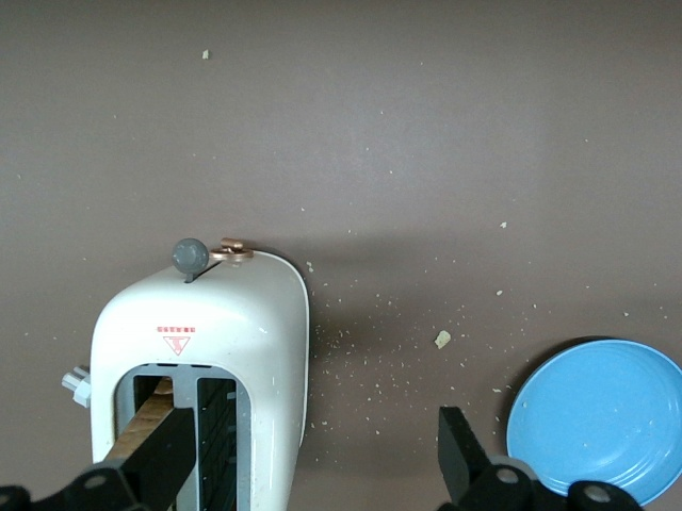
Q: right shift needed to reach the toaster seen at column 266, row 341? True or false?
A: False.
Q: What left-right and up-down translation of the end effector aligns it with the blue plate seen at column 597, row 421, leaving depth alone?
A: Right 28.3 cm; down 13.6 cm.
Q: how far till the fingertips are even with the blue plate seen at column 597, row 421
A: Approximately 26.7 cm.
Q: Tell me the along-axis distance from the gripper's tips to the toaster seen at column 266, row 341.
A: Approximately 10.0 cm.
